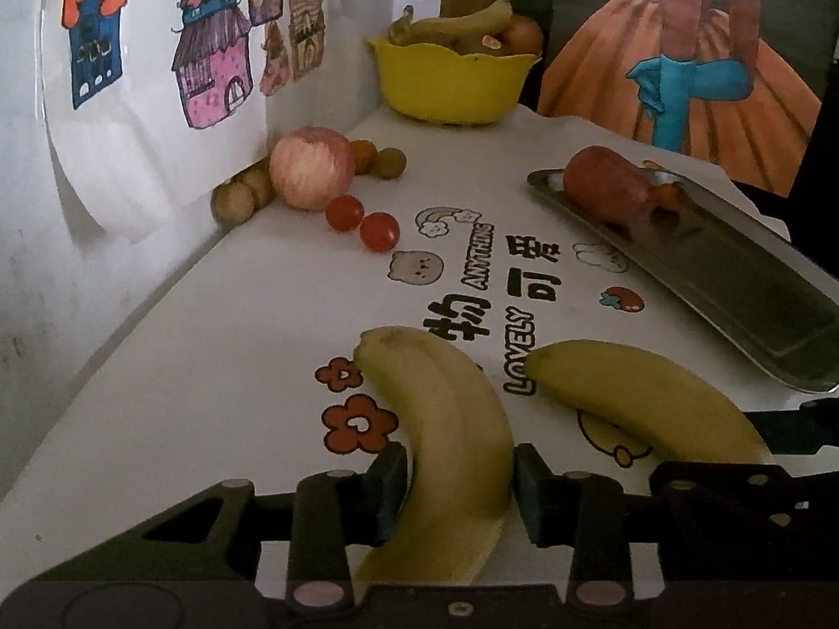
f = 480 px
Q1. Measured side to side, is the red fruit at [378, 231] larger than 4 centimetres?
A1. no

Q2. What distance is the red fruit at [378, 231] from the camera at, in cm? Roughly is fine. Write numbers in words.
A2. twenty-nine centimetres

Q3. Who's farther from the camera here, the yellow bowl or the metal tray?
A3. the yellow bowl

